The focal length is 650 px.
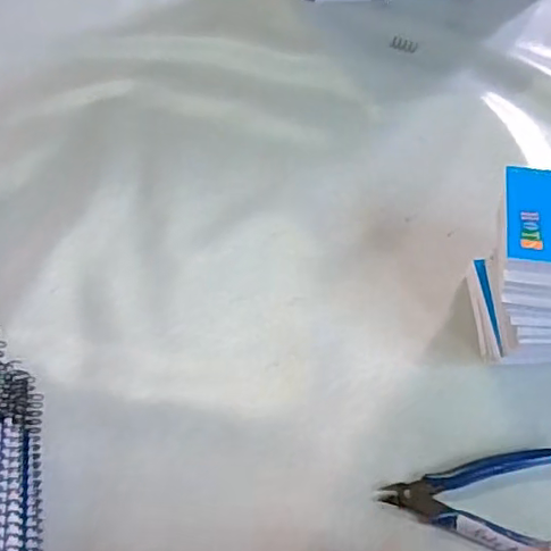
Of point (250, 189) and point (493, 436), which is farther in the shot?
point (250, 189)

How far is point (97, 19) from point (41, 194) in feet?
0.97

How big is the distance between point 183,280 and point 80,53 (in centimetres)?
36.4

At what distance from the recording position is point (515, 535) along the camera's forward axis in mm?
381

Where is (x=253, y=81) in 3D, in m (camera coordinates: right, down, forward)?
(-0.022, -0.201, 0.667)

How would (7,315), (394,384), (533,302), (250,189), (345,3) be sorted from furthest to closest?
(345,3) > (250,189) > (7,315) > (394,384) > (533,302)

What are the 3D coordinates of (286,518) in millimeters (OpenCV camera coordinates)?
(8, 150, 412)

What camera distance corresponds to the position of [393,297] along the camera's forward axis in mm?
504

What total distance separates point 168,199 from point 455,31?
0.39 meters

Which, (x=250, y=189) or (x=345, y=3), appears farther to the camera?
(x=345, y=3)

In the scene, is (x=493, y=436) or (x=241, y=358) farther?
(x=241, y=358)

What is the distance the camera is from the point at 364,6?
75.5 cm

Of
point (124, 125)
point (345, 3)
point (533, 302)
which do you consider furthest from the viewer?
point (345, 3)

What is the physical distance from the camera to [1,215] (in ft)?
1.95

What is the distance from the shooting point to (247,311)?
508 millimetres

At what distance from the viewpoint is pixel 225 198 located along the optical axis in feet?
1.89

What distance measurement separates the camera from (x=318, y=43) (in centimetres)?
70.7

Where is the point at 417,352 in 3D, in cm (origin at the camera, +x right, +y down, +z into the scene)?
(10.4, 5.6, 47.3)

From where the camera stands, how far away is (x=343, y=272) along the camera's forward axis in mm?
523

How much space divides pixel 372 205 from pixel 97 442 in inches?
11.38

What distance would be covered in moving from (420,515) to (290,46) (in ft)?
1.66

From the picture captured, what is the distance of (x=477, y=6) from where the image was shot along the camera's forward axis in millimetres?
745

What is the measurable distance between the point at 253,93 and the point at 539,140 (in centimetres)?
28.2
